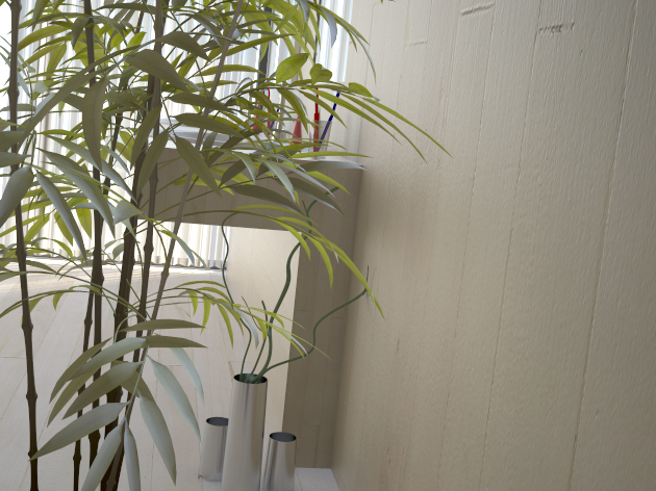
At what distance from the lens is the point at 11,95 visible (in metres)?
0.98

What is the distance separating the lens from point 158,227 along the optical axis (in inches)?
183

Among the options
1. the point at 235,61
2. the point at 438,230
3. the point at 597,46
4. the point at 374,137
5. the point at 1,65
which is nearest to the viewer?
the point at 597,46

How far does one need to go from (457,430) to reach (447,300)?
8.4 inches

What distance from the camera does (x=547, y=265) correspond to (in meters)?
1.14

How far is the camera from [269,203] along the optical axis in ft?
7.30

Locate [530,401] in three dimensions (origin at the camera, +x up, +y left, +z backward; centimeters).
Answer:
(-19, -25, -116)

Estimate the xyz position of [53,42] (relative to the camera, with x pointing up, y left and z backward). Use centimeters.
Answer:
(24, 32, -107)

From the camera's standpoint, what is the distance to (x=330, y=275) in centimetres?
123

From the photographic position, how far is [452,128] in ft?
5.10

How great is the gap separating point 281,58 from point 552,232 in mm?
2967

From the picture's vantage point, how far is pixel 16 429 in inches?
94.4

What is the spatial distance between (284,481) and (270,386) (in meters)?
0.49

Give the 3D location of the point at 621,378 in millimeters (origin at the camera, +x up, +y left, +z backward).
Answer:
(-134, -296, -942)

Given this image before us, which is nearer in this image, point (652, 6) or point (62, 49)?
point (652, 6)

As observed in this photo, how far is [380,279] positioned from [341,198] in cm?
34

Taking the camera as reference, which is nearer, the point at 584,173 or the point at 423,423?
the point at 584,173

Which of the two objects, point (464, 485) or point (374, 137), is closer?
point (464, 485)

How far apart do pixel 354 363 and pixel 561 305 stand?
1.13m

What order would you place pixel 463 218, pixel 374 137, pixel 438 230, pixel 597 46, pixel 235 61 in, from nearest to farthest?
pixel 597 46 → pixel 463 218 → pixel 438 230 → pixel 374 137 → pixel 235 61

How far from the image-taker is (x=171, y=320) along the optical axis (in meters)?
0.98

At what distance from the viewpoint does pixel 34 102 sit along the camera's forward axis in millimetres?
4451

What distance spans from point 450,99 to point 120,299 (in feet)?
2.42
